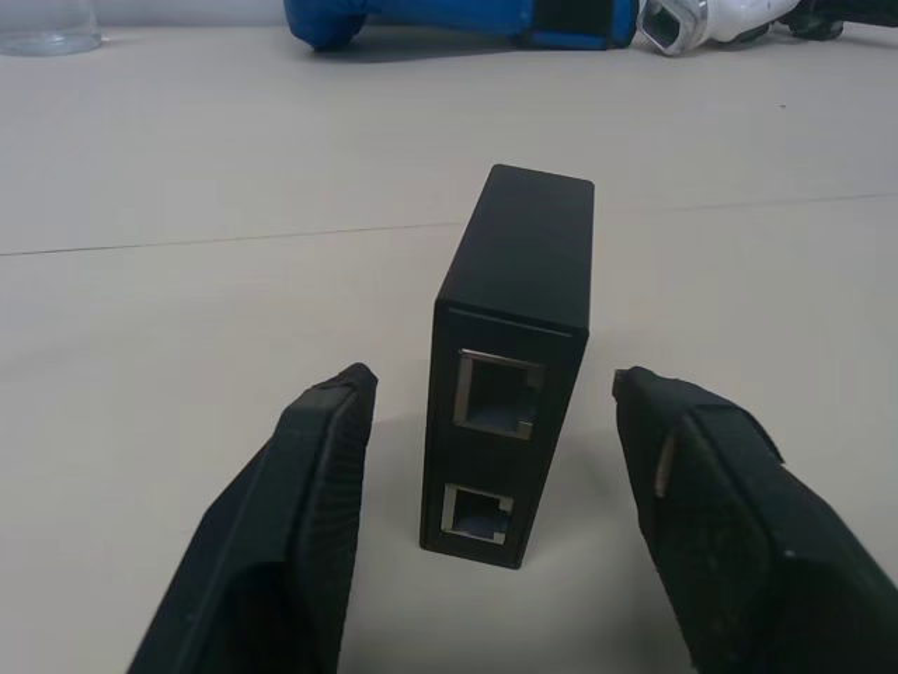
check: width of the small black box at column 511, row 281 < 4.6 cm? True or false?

true

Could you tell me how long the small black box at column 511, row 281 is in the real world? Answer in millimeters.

It's 82 mm long.

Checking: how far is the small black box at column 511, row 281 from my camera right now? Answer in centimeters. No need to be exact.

The depth is 8 cm.

